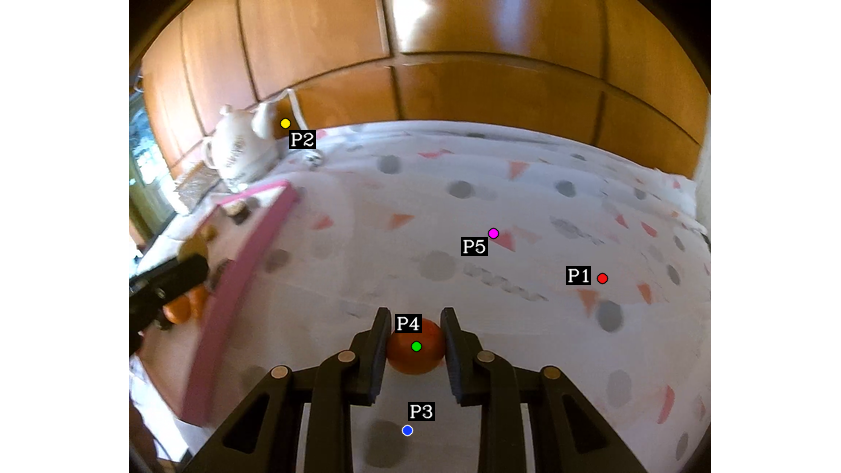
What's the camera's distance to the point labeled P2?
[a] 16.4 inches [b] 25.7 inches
a
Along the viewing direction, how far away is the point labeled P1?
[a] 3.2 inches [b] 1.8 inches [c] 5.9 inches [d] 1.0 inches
c
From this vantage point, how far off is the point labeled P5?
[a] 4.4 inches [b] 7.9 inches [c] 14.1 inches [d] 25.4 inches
b
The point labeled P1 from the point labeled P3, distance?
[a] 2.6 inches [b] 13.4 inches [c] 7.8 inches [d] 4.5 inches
c
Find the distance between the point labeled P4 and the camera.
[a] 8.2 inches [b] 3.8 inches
b
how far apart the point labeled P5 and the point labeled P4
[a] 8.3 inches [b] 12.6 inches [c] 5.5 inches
c
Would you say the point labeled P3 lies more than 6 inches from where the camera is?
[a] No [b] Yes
a
